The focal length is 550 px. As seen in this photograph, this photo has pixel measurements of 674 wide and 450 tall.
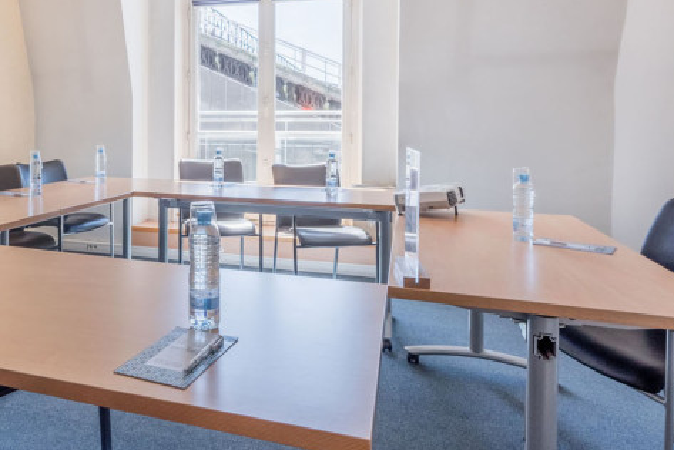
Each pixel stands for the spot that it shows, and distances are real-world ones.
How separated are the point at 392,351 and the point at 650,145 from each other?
233 centimetres

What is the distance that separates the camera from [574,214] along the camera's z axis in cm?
448

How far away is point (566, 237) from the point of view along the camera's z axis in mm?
2545

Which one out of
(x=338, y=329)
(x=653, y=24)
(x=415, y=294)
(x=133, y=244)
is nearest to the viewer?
(x=338, y=329)

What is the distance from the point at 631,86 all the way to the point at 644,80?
0.07 m

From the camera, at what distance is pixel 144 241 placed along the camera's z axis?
502 cm

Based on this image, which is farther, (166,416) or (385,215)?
(385,215)

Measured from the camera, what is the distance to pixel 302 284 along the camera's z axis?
5.31 ft

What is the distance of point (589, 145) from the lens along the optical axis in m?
4.41

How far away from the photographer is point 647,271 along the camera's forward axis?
2.01m

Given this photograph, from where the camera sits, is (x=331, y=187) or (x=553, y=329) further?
(x=331, y=187)

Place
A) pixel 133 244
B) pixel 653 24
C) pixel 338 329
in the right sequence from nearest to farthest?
pixel 338 329, pixel 653 24, pixel 133 244

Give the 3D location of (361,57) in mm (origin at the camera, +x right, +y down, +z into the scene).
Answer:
(169, -1494, 4930)

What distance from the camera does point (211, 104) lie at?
17.2ft

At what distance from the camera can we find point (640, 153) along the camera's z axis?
4.33m

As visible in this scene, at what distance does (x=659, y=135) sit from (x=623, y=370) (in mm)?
2688

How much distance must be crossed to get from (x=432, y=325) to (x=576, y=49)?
216 centimetres

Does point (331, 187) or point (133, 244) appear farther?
point (133, 244)

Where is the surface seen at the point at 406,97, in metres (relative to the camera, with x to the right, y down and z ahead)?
(0.47, -1.00, 4.41)

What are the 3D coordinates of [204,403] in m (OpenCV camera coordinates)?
(-0.22, 0.28, 0.91)

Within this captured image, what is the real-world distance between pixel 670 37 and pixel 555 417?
3289mm

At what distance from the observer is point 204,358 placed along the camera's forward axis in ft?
3.48

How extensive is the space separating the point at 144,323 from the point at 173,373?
10.7 inches
